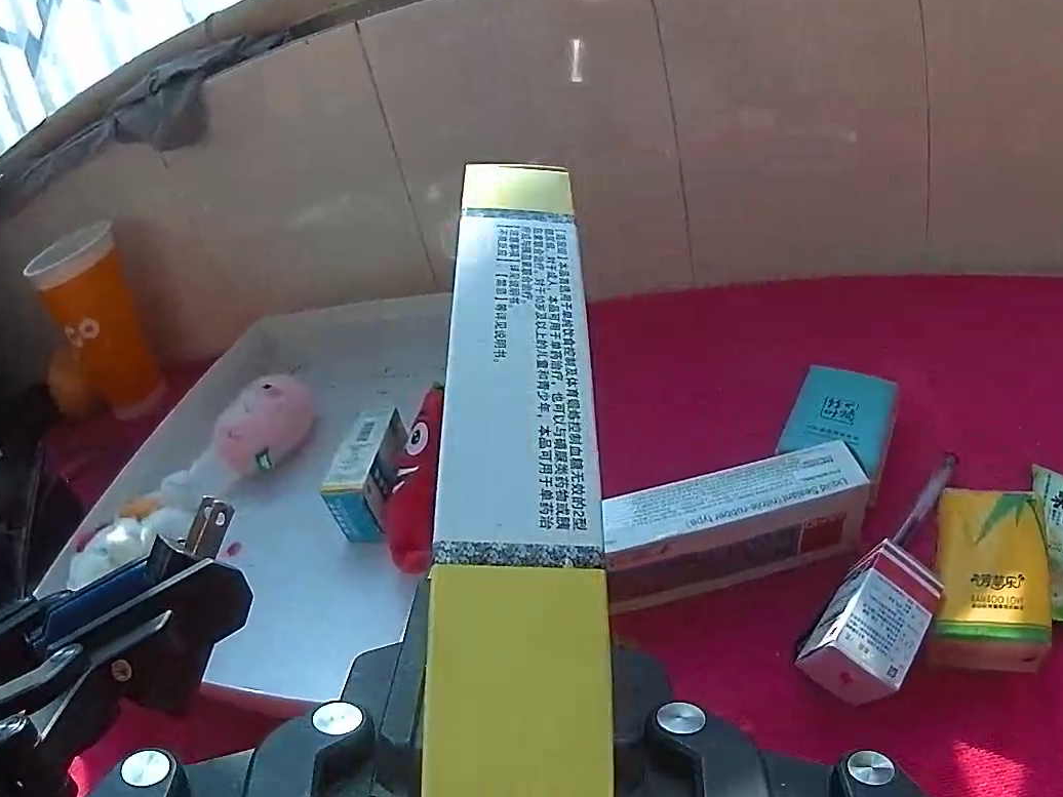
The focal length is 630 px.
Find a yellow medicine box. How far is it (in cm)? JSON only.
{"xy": [518, 520], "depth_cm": 7.6}
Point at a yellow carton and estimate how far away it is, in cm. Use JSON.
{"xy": [990, 566], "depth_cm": 18.5}
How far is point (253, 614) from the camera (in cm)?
30.5
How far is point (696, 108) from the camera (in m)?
0.369
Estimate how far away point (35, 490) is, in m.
0.364
